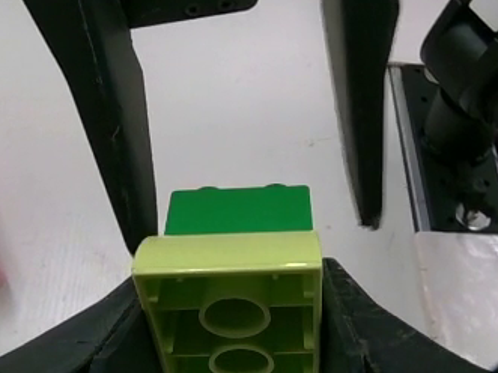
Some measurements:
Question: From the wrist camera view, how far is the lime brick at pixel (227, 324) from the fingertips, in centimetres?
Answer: 3.1 cm.

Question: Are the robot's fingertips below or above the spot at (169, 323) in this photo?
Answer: Above.

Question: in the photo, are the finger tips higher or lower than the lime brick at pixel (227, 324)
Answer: Higher.

